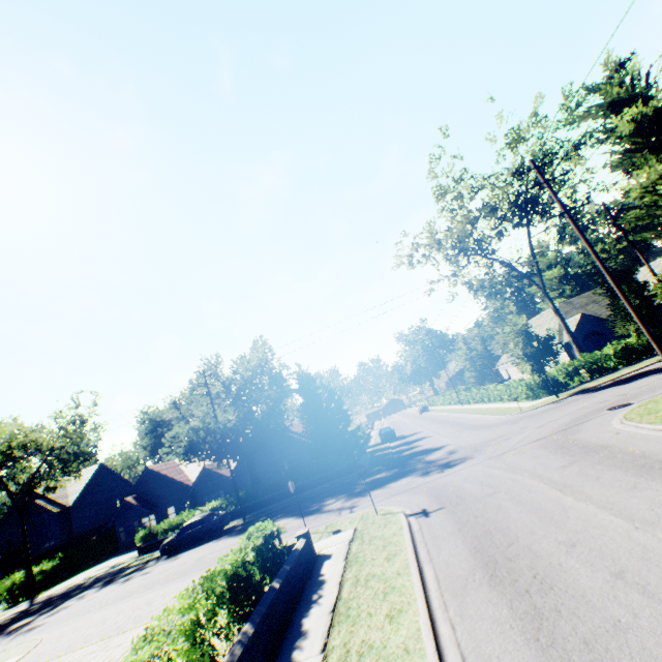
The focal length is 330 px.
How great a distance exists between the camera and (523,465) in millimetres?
12461

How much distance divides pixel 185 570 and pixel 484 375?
247ft

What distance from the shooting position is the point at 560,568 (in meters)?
6.16

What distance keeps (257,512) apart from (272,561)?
18555 mm

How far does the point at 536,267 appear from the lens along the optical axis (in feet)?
99.5

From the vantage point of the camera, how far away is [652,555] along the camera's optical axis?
18.3ft

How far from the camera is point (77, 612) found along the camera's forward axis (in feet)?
57.1

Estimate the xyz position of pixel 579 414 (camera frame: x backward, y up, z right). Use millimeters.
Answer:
(-16750, -4214, 12589)

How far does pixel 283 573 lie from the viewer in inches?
355

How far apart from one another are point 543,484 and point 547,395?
18.6 metres

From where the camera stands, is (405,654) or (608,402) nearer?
(405,654)

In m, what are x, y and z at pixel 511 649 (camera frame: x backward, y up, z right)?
(-4.89, -4.70, 2.66)

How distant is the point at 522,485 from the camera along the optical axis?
1069 centimetres

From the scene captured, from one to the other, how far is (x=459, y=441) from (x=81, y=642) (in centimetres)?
2112

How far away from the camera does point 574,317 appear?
35.9 meters

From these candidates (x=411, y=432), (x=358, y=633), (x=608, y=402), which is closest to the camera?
(x=358, y=633)

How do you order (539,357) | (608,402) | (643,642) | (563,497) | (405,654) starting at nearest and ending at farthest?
(643,642)
(405,654)
(563,497)
(608,402)
(539,357)

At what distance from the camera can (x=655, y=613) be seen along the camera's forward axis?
452cm

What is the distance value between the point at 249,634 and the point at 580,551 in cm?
668

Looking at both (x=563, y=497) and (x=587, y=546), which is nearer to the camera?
(x=587, y=546)

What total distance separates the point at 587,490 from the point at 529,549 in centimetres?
294

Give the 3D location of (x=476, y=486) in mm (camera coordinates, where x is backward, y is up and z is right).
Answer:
(-12312, -5791, 5406)
